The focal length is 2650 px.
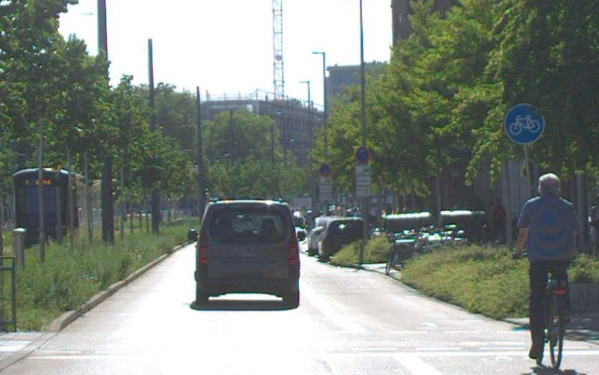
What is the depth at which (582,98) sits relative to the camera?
39.5m

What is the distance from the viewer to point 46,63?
50.4m

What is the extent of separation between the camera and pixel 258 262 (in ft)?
145

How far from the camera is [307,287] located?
147 ft

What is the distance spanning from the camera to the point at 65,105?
50.5m
